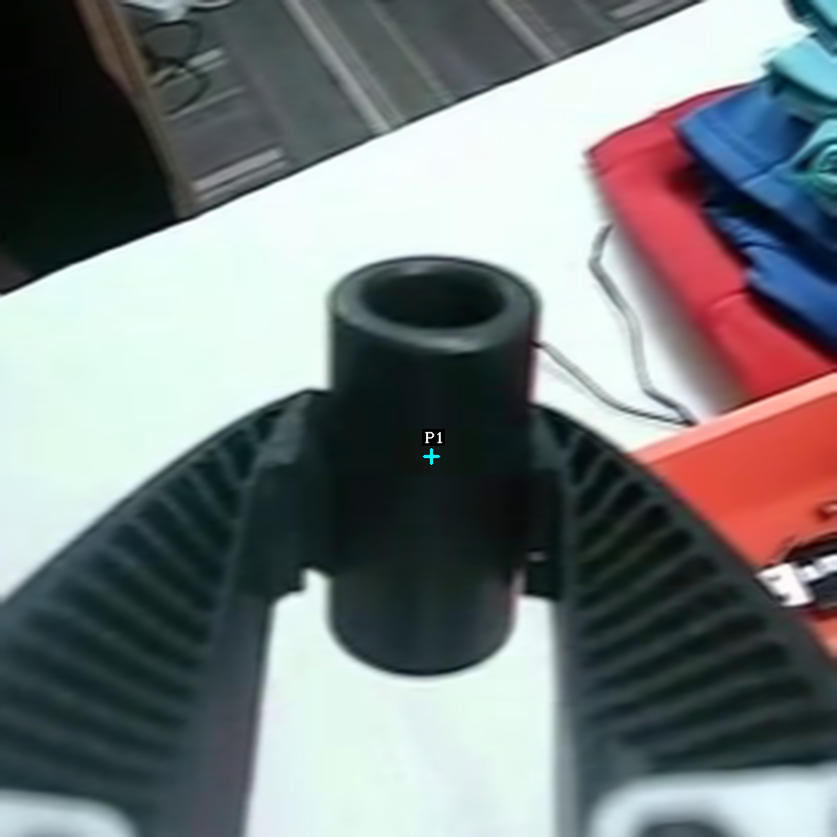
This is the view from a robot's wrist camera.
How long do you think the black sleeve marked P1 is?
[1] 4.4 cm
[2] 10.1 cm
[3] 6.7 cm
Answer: 1
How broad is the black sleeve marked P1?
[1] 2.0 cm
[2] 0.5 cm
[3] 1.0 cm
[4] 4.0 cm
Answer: 1
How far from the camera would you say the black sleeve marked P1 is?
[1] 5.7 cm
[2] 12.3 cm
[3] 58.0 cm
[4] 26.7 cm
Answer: 2
